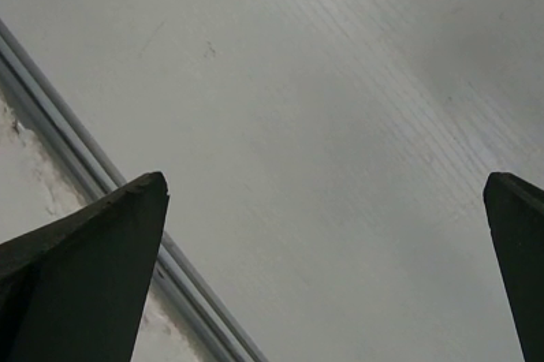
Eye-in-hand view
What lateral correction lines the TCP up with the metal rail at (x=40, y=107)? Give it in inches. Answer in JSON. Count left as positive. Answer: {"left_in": 8.0}
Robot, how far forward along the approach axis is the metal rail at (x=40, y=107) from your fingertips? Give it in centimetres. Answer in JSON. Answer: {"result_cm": 17.0}
